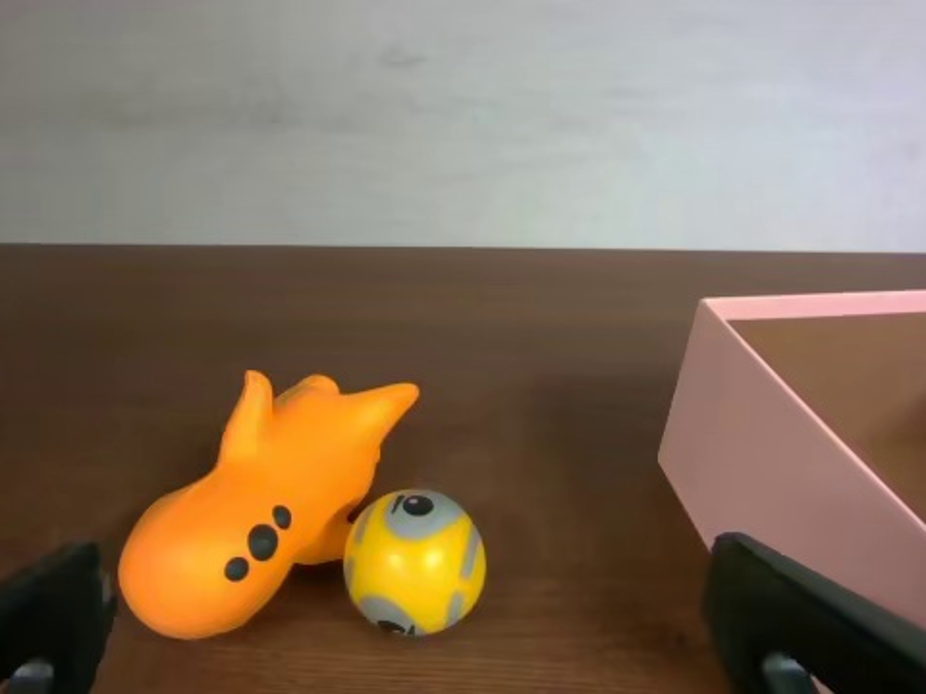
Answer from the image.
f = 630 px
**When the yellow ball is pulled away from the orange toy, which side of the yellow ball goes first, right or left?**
right

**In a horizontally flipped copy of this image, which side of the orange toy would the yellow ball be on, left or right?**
left

